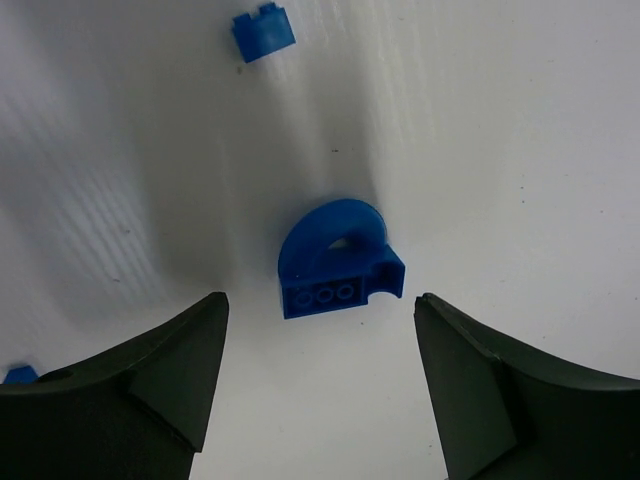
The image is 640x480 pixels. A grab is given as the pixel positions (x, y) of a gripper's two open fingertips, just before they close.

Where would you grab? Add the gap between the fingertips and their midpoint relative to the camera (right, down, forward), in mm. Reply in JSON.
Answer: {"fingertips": [[254, 251], [413, 247]], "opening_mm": 66, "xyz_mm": [5, 2, 154]}

